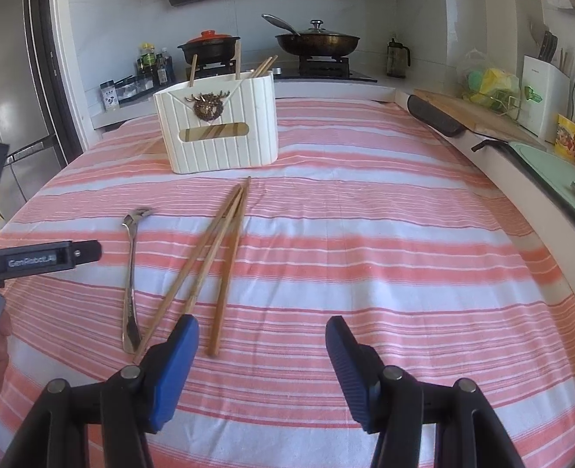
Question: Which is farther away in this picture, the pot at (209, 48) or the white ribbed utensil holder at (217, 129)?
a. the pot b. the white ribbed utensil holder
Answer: a

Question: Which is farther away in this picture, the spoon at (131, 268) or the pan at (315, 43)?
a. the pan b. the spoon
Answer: a

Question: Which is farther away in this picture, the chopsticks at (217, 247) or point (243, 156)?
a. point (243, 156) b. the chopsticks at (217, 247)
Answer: a

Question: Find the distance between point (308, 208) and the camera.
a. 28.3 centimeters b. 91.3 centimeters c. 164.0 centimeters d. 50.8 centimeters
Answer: a

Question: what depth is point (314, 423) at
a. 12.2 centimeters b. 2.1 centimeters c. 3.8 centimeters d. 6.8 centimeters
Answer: a

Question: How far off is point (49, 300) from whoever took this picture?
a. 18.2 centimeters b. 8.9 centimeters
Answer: a

